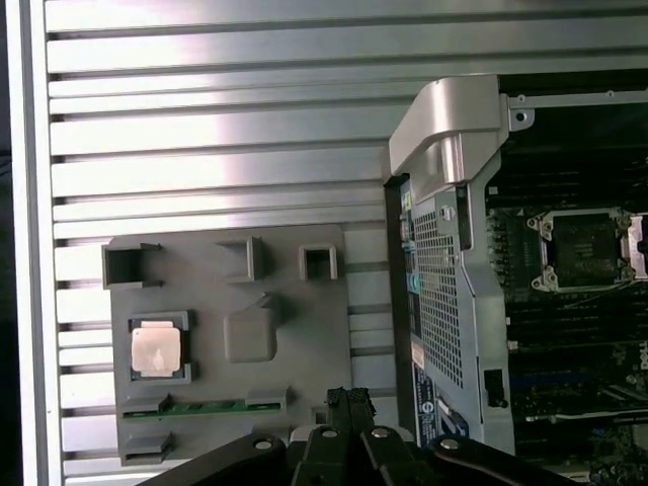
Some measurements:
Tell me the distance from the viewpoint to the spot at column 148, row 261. Depth: 372mm.
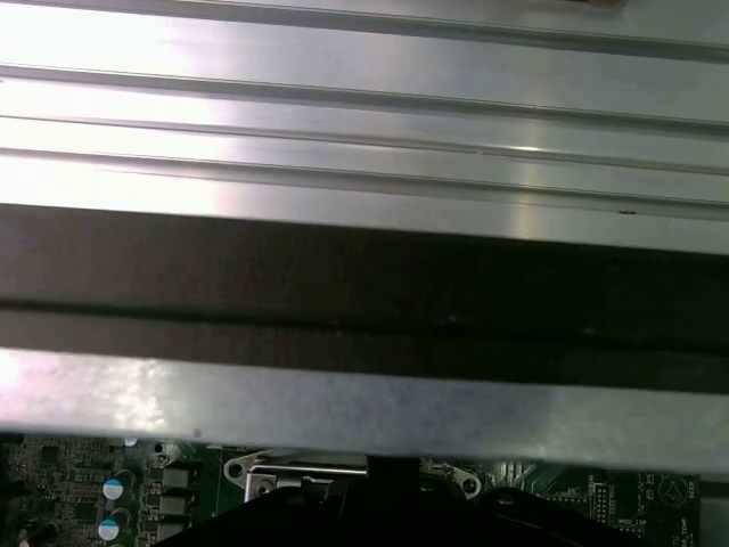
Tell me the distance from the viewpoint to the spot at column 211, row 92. Depth: 216mm.
